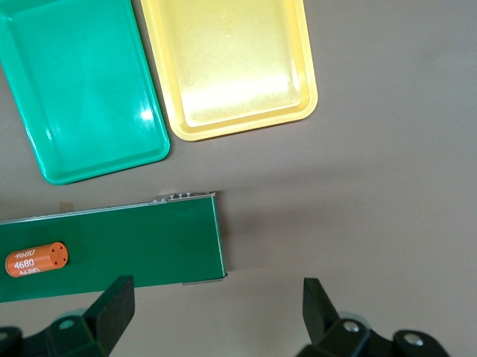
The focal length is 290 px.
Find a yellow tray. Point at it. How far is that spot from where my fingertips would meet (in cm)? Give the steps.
Where the fingertips would meet: at (221, 284), depth ~ 16.4 cm
Yellow tray: at (234, 62), depth ~ 51.9 cm
Ahead = object depth - fingertip depth = 51.9 - 16.4 = 35.5 cm
Right of the fingertips ~ 0.0 cm
Down from the fingertips ~ -27.1 cm
Total distance = sqrt(ahead**2 + right**2 + down**2) = sqrt(35.5**2 + 0.0**2 + (-27.1)**2) = 44.7 cm
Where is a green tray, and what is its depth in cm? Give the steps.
Pixel: (73, 59)
Edges: (15, 98), (146, 61)
Apparent size = sqrt((146 - 15)**2 + (98 - 61)**2) = 136 px
Physical size ~ 24.8 cm
Distance = focal length * physical size / apparent size = 290 * 24.8 / 136 = 52.9 cm
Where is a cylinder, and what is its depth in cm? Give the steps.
Pixel: (48, 256)
Edges: (33, 247), (39, 272)
Apparent size = sqrt((39 - 33)**2 + (272 - 247)**2) = 26 px
Physical size ~ 4.5 cm
Distance = focal length * physical size / apparent size = 290 * 4.5 / 26 = 50.2 cm
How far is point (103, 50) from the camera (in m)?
0.521
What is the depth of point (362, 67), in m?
0.515
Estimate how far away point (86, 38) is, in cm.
51.9
